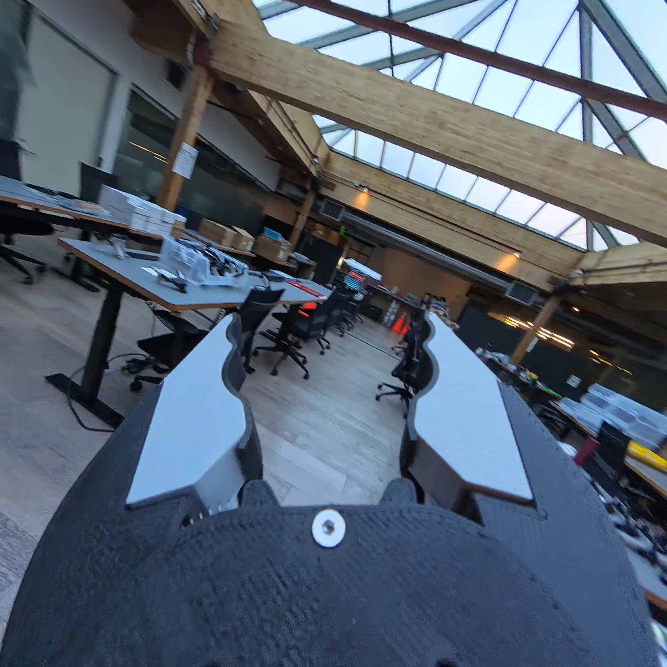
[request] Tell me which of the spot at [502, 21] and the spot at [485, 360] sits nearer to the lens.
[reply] spot at [485, 360]
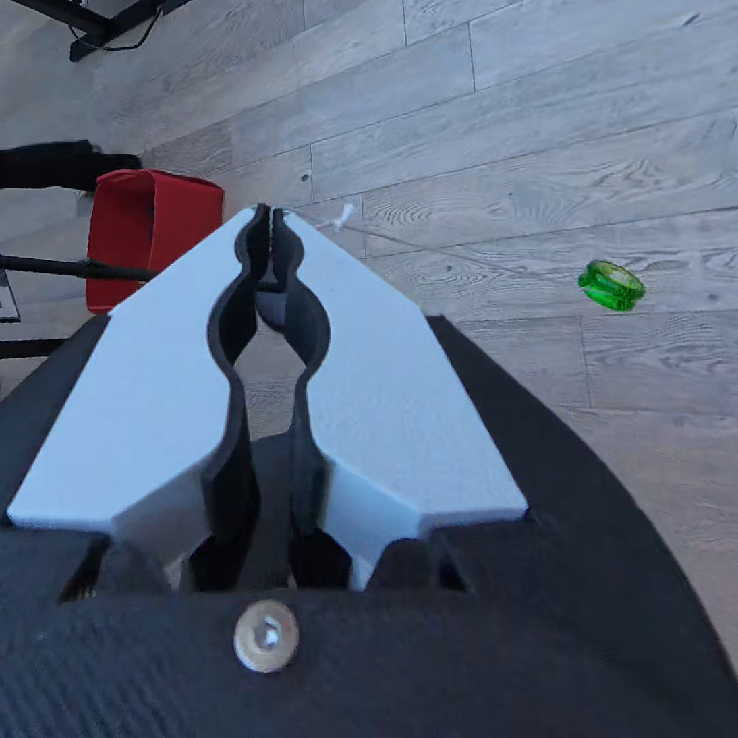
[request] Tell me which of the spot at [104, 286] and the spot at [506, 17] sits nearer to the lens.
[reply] spot at [506, 17]
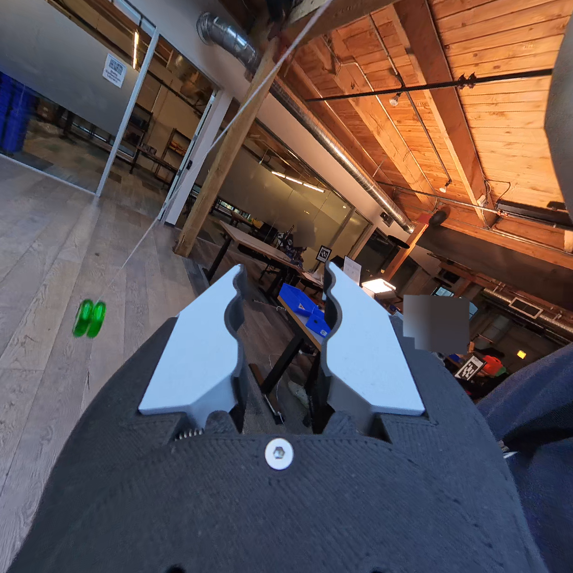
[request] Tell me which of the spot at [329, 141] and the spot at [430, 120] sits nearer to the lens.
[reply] spot at [430, 120]
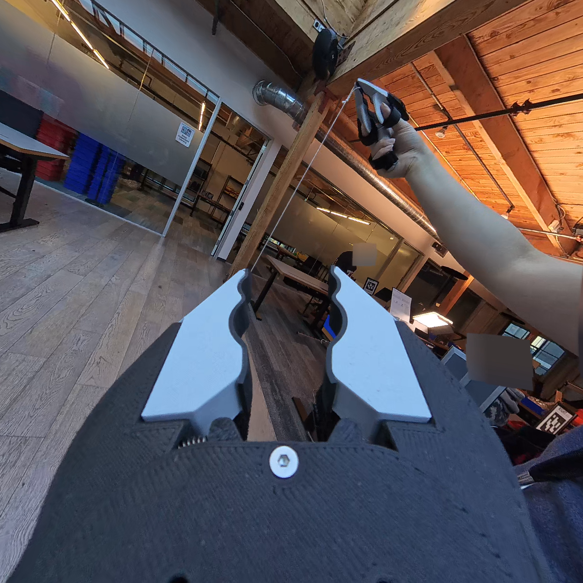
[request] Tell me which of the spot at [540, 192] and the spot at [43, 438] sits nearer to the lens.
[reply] spot at [43, 438]
